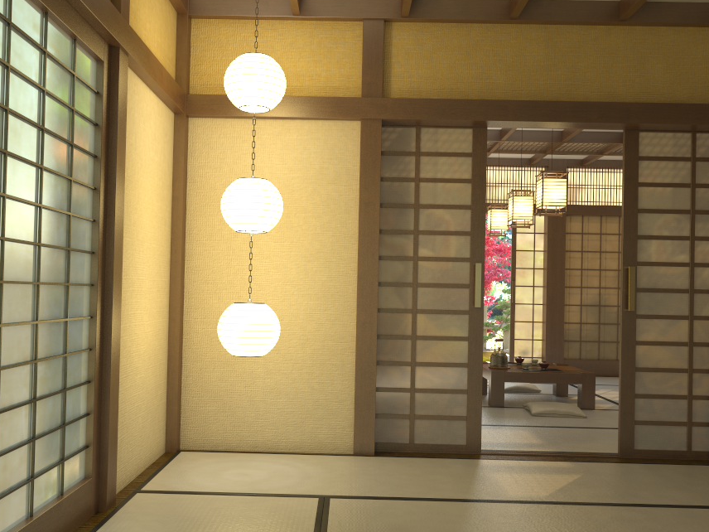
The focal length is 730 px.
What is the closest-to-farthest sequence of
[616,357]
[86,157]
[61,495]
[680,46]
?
[61,495]
[86,157]
[680,46]
[616,357]

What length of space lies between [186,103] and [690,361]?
3.81m

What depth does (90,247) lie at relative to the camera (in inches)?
133

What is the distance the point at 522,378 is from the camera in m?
7.09

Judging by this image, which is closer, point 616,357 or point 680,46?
point 680,46

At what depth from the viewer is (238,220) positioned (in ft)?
13.5

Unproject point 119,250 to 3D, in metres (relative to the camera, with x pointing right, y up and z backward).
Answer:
(-1.16, 0.08, -3.59)

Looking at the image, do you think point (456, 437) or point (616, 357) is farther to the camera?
point (616, 357)

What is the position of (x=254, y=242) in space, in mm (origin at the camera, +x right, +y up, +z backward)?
(-670, 158, -4921)

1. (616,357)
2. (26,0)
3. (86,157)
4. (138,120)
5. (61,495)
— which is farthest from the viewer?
(616,357)

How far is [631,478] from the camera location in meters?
4.37

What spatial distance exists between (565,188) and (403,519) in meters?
3.88

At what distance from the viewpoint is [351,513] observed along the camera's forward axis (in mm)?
3517

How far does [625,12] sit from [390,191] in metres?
1.89

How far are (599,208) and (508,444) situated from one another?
19.1 ft

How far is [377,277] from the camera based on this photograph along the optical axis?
4868 mm

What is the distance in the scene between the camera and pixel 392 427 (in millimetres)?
5011

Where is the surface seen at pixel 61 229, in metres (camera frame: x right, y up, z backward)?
(-1.22, 0.15, -3.04)

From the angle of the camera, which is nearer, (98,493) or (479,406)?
(98,493)

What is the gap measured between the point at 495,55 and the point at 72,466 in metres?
3.64

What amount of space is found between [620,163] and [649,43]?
18.2ft

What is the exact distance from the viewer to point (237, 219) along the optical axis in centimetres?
412

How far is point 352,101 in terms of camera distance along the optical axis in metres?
4.89
